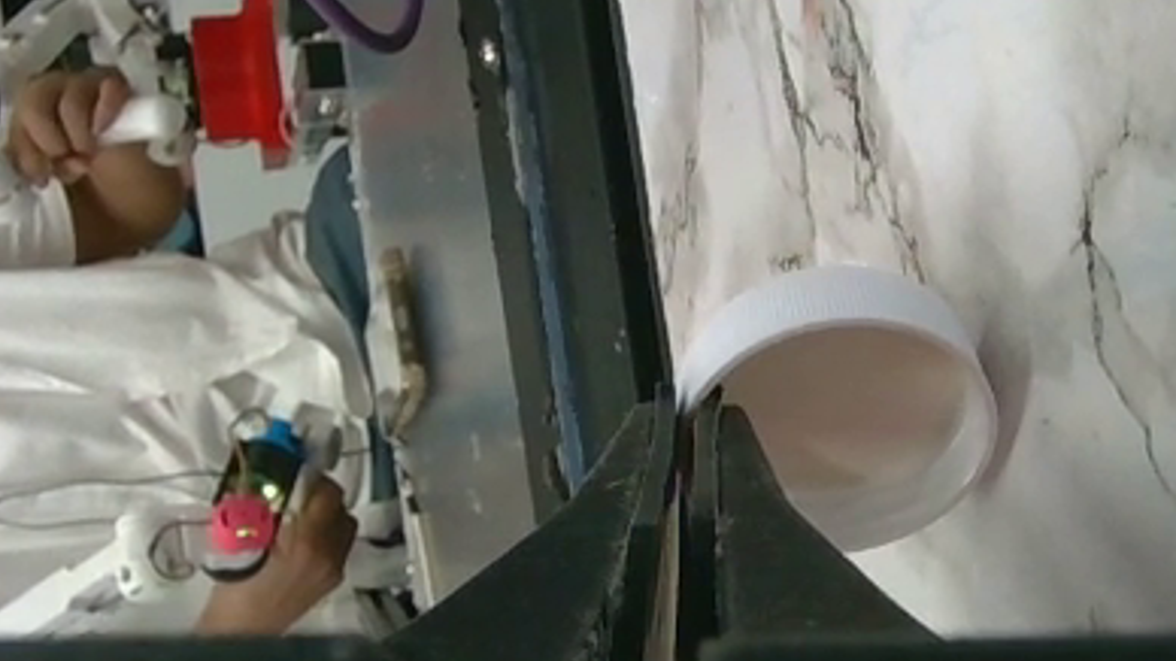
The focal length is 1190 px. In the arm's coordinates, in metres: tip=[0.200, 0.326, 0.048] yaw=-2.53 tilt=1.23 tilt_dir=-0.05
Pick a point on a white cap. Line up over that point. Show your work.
White cap: at (850, 362)
Where the gripper would land: (833, 408)
Offset right in the image ≈ 0.003 m
Offset up in the image ≈ 0.008 m
Image right, in the arm's axes = (cos(yaw), sin(yaw)) = (cos(-2.53), sin(-2.53)) = (-0.819, -0.574)
Image up, in the arm's axes = (-sin(yaw), cos(yaw)) = (0.574, -0.819)
Move = offset right × image right + offset up × image up = 0.003 × (-0.819, -0.574) + 0.008 × (0.574, -0.819) = (0.002, -0.008) m
New position = tip + move = (0.200, 0.326) + (0.002, -0.008) = (0.202, 0.318) m
Distance to move = √(0.002² + (-0.008)²) = 0.008 m
Already lined up (within 0.02 m)? 0.008 < 0.02, so yes
